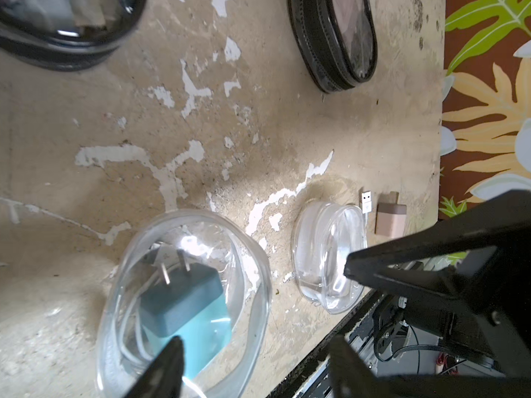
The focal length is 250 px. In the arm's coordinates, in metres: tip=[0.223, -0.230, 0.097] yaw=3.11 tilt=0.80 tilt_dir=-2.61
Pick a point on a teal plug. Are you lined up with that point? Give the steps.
Teal plug: at (181, 300)
Spot straight below the gripper: (198, 308)
Offset right in the picture ≈ -0.009 m
Offset up in the picture ≈ 0.007 m
Picture right, in the arm's axes = (cos(yaw), sin(yaw)) = (cos(3.11), sin(3.11)) = (-1.000, 0.032)
Picture up, in the arm's axes = (-sin(yaw), cos(yaw)) = (-0.032, -1.000)
Move = offset right * picture right + offset up * picture up = -0.009 * (-1.000, 0.032) + 0.007 * (-0.032, -1.000) = (0.009, -0.007) m
Goal = tip + move = (0.223, -0.230) + (0.009, -0.007) = (0.232, -0.237) m
Distance to move = sqrt(0.009^2 + (-0.007)^2) = 0.011 m
Lined up (within 0.02 m)? 0.011 < 0.02, so yes
